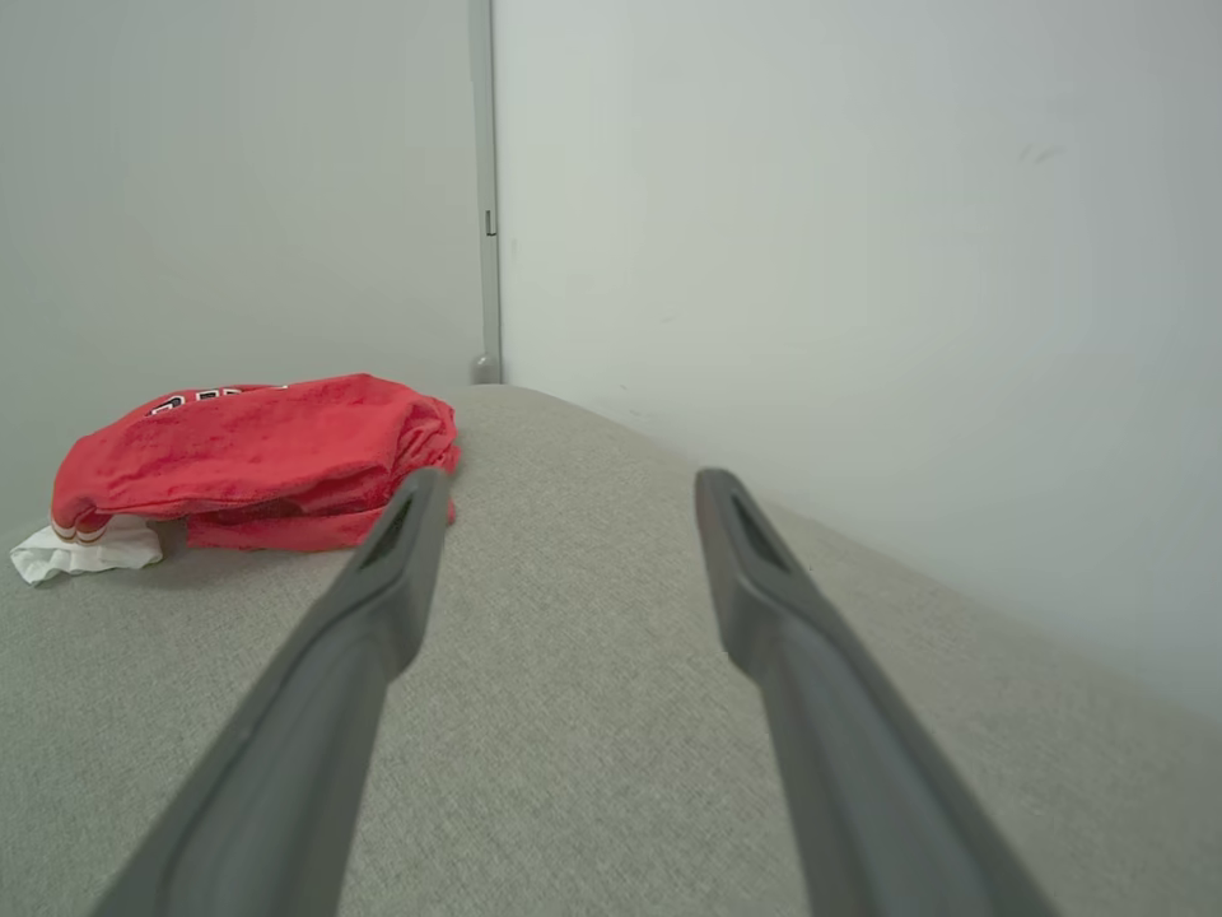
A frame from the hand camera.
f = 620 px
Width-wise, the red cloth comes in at 10.5 centimetres.
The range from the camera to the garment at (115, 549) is 36.0 centimetres.
